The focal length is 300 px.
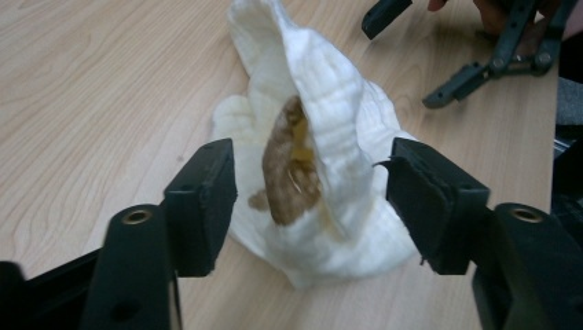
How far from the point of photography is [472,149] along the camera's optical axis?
0.218 m

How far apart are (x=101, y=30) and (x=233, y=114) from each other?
5.22 inches

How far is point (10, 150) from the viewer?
180 mm

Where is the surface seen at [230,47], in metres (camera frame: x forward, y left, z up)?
(0.235, 0.048, 0.093)

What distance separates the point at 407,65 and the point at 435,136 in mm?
70

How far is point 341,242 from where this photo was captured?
0.466ft

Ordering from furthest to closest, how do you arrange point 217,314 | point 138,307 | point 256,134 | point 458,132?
1. point 458,132
2. point 256,134
3. point 217,314
4. point 138,307

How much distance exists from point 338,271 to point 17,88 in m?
0.238

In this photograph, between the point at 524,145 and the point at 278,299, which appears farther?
the point at 524,145

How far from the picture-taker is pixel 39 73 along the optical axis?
0.206m

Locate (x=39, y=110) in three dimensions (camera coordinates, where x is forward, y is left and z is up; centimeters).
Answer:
(19.4, 16.5, 3.6)

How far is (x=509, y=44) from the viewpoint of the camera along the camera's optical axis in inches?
7.40

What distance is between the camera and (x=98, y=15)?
236 mm

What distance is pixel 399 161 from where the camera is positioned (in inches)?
3.84

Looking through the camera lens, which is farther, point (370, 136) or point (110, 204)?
point (370, 136)

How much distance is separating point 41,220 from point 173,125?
0.295ft

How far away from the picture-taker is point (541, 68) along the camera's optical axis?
18.6 cm
